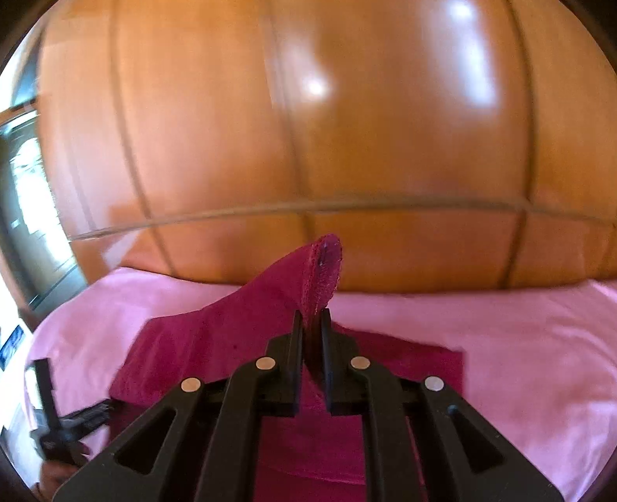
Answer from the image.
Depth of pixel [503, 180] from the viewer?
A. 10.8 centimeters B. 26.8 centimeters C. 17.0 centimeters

B

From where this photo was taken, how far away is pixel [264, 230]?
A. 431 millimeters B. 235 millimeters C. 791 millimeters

A

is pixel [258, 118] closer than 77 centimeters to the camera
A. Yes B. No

A

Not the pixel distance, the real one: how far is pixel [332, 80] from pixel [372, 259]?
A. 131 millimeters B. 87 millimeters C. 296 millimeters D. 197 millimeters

C

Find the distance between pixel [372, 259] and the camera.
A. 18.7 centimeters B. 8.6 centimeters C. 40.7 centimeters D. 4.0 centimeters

C

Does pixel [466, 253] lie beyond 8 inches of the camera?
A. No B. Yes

B

